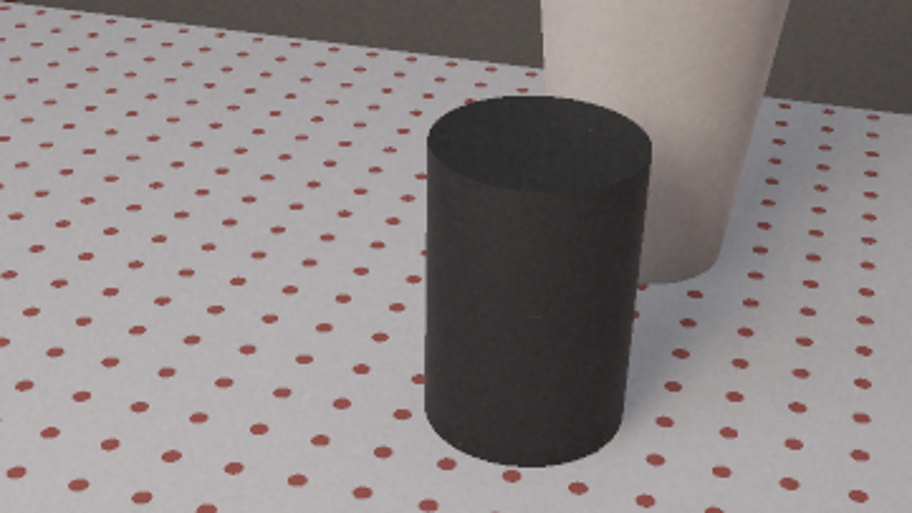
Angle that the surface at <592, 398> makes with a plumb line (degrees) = 0
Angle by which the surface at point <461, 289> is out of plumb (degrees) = 0
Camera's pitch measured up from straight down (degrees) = 60
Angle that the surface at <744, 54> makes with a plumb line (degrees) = 6
